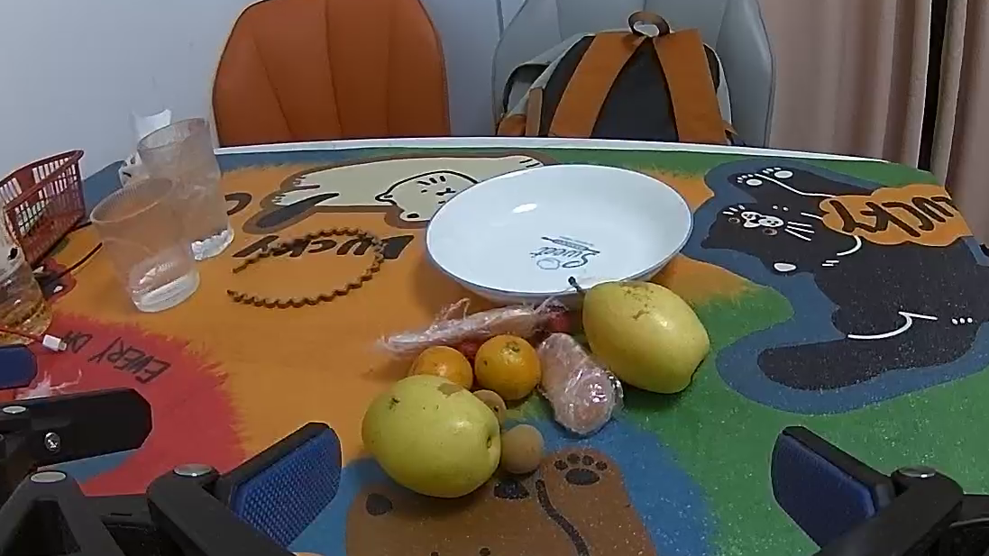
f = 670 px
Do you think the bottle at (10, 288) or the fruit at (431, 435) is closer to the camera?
the fruit

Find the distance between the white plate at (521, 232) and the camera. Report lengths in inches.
22.6 inches

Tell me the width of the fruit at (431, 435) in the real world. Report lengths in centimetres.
6.8 centimetres

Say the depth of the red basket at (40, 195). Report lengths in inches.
24.8 inches

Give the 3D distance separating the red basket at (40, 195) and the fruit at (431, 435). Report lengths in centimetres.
65.5 centimetres

